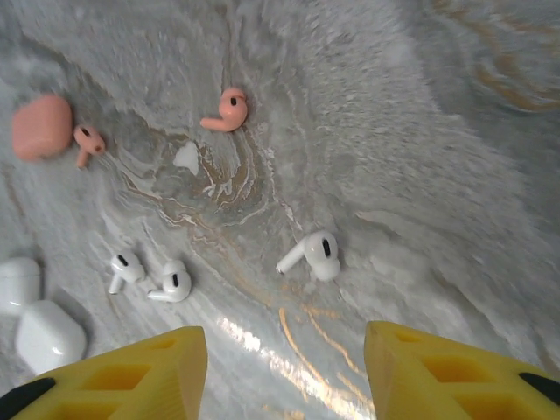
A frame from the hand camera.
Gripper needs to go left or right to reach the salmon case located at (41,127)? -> left
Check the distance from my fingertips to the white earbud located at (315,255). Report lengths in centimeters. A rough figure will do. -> around 6 cm
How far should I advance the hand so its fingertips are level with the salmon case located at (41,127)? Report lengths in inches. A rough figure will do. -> around 7 in
